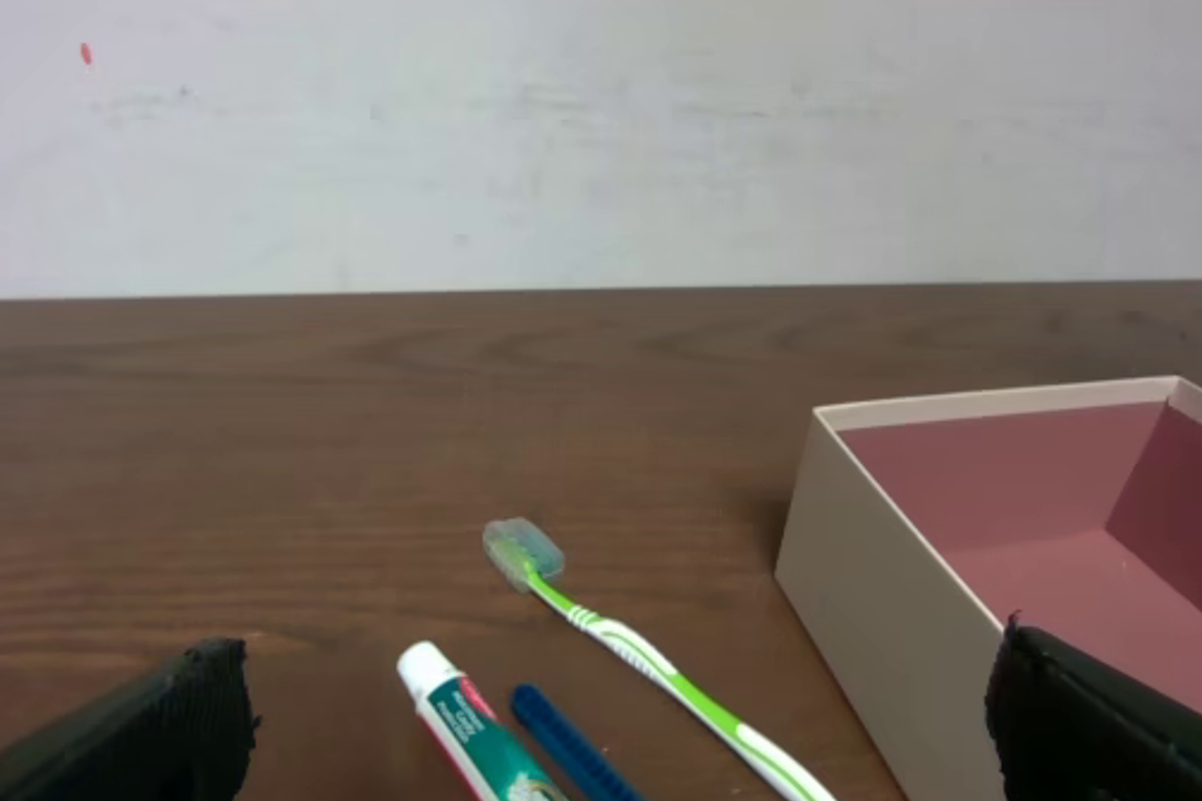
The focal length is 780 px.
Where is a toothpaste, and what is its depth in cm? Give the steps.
Location: (512, 787)
Edges: (456, 769), (504, 730)
Apparent size = √((504 - 456)² + (769 - 730)²) = 62 px
Actual size ≈ 1.9 cm
Depth = focal length · actual size / apparent size = 780 · 1.9 / 62 = 23.9 cm
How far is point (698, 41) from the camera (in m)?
0.548
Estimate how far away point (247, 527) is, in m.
0.366
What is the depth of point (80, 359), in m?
0.491
